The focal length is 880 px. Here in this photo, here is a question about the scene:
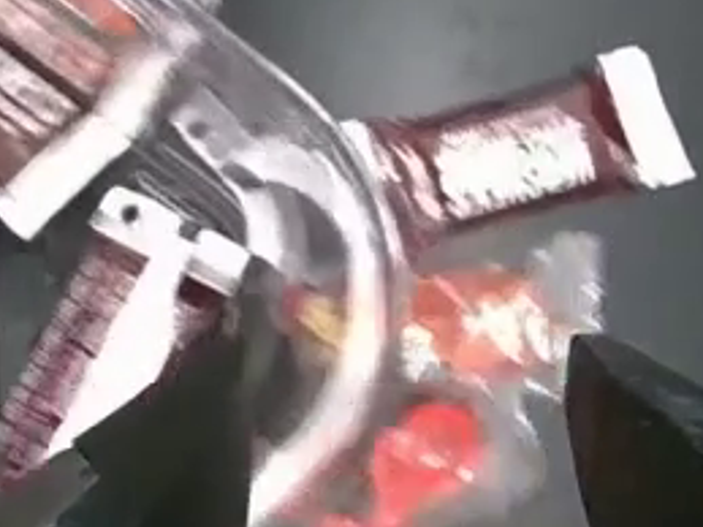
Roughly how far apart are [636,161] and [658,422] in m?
0.135

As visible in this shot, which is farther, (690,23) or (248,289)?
(690,23)

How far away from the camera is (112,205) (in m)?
0.182

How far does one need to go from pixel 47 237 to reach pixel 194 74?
49 millimetres

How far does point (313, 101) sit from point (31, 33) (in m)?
0.063

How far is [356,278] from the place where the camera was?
0.614 ft

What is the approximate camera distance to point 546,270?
0.679ft

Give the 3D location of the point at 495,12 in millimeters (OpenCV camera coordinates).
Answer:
(34, -59, 207)

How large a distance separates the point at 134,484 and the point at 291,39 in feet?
0.492

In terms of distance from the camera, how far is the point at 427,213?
0.642 ft

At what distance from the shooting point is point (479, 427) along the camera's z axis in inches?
7.75

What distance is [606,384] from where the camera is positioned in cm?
9.2

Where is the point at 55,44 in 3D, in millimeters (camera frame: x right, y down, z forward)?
(-64, -47, 186)

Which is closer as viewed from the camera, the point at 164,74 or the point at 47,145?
the point at 47,145

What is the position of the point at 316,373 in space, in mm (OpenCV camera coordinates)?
(-8, 23, 185)

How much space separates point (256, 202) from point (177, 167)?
0.021 metres

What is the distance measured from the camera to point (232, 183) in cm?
19.5

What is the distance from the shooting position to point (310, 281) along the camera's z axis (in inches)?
7.36

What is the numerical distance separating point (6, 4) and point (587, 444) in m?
0.152

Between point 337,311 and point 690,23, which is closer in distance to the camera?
point 337,311

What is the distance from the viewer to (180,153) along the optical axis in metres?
0.197
